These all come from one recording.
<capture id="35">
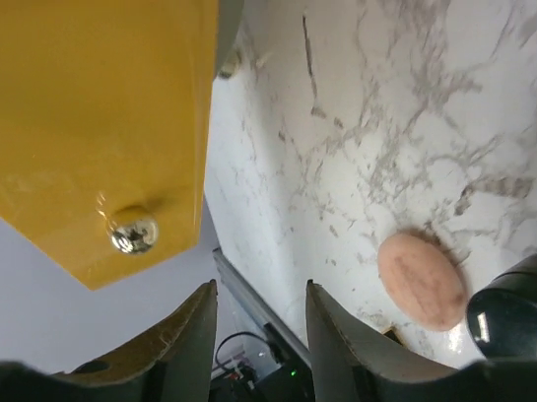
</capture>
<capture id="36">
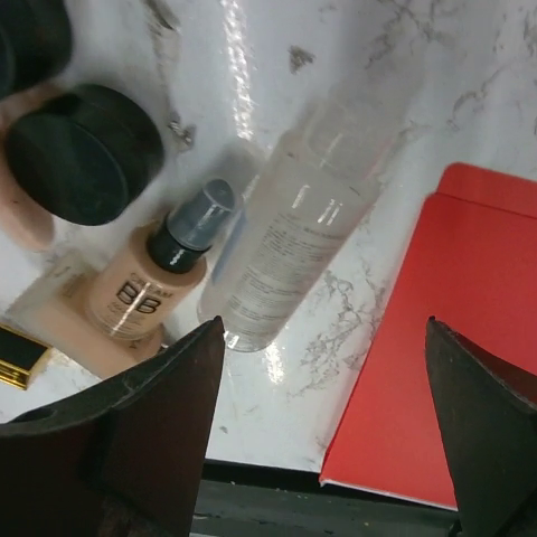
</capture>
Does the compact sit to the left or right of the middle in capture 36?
left

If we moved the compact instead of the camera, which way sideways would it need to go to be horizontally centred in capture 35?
left

